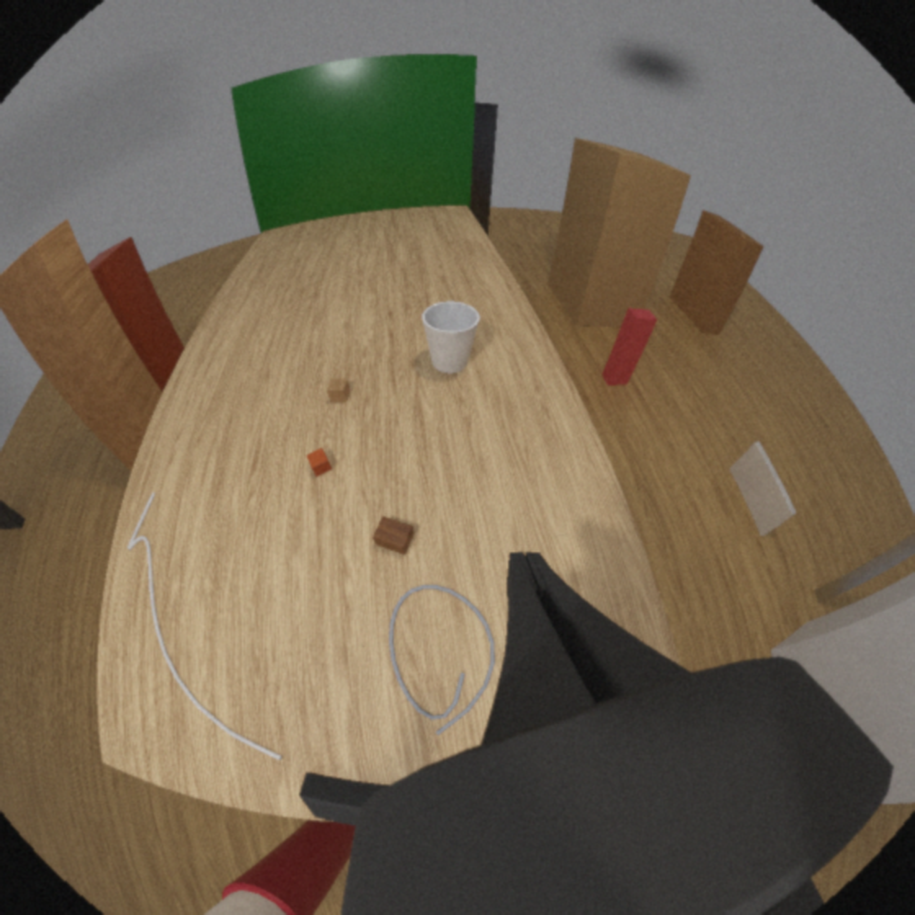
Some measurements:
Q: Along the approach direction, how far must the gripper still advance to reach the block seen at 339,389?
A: 35.2 centimeters
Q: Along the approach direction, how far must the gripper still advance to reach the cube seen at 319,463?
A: 26.8 centimeters
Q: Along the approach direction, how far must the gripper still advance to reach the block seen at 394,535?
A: 20.8 centimeters
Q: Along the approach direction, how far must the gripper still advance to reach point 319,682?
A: 11.1 centimeters
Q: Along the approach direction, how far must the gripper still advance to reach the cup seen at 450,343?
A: 36.4 centimeters
